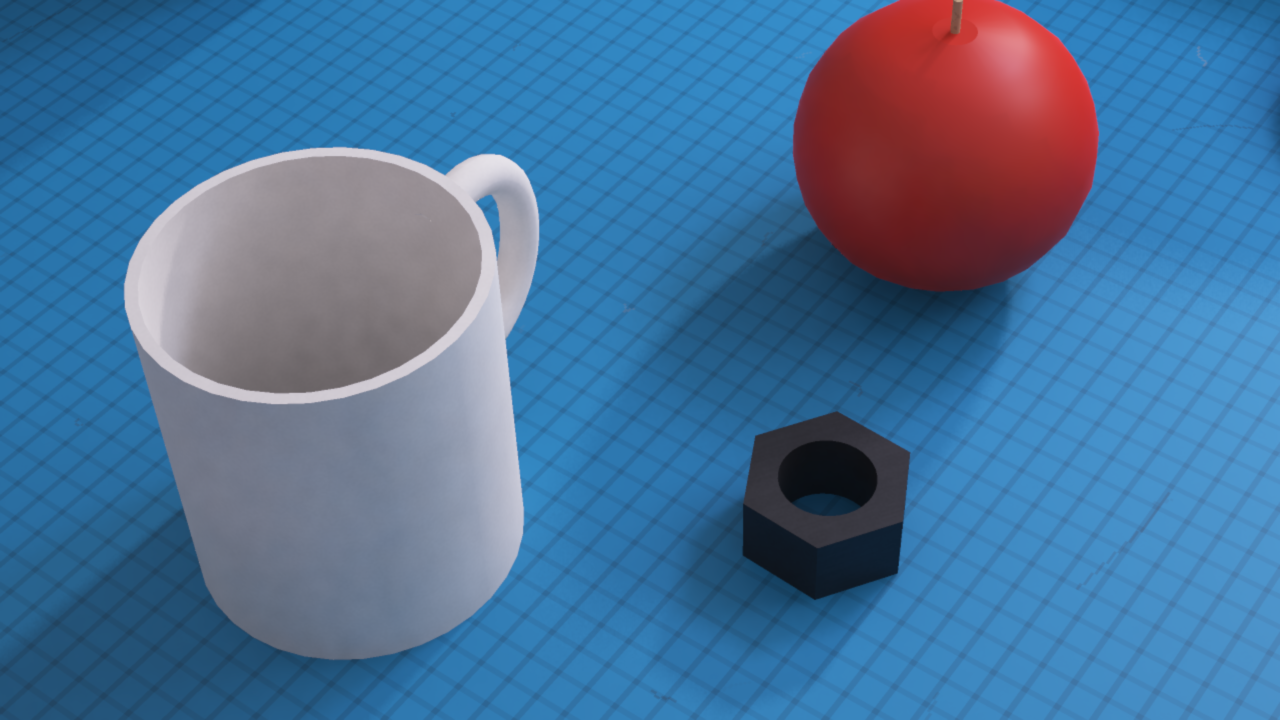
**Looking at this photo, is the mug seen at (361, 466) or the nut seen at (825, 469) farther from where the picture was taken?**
nut

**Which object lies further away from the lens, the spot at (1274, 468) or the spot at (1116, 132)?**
spot at (1116, 132)

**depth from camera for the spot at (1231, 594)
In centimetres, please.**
50.7

